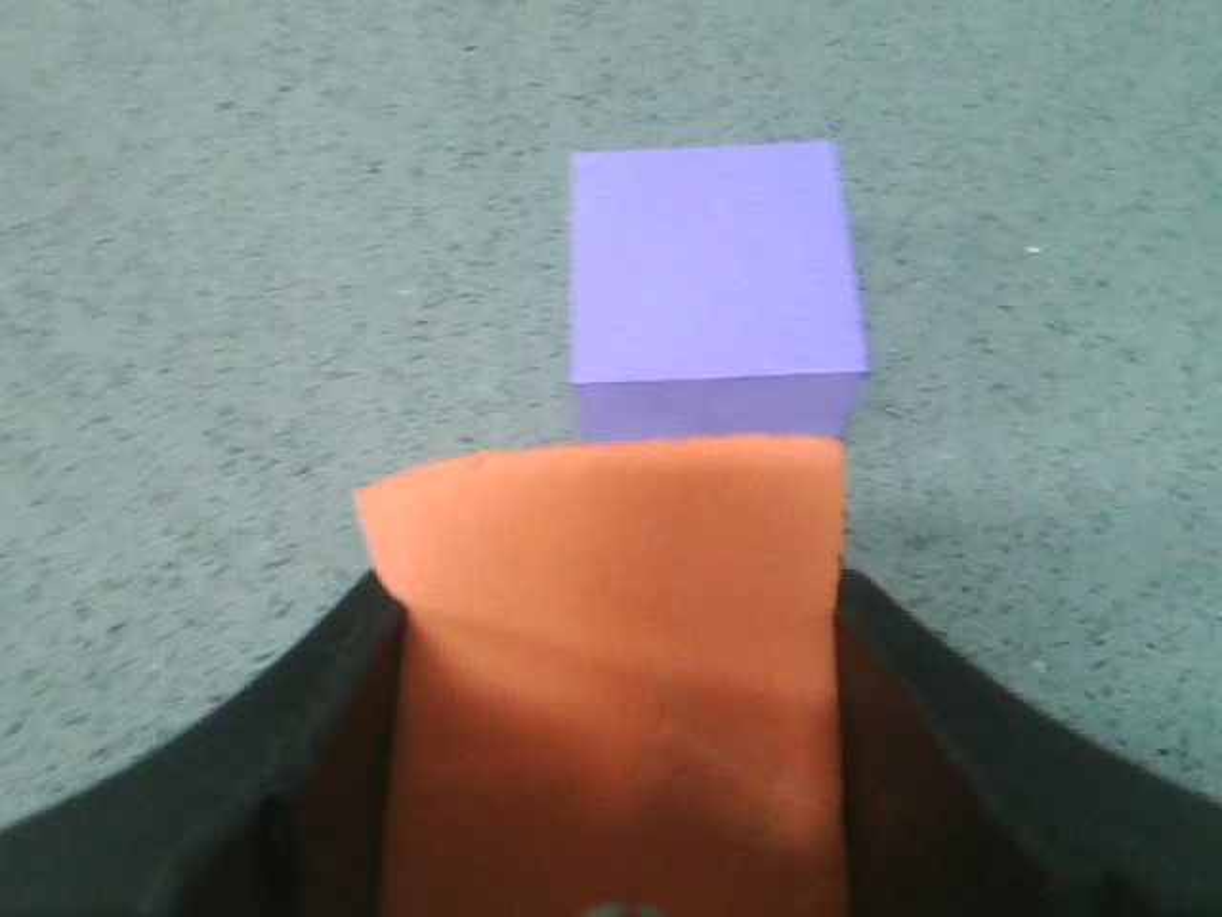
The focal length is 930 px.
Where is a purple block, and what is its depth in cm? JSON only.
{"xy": [715, 281], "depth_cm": 20.1}
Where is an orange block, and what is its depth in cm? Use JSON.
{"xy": [617, 734], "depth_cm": 10.2}
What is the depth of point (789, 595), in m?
0.105
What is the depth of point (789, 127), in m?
0.296
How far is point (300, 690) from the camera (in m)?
0.087
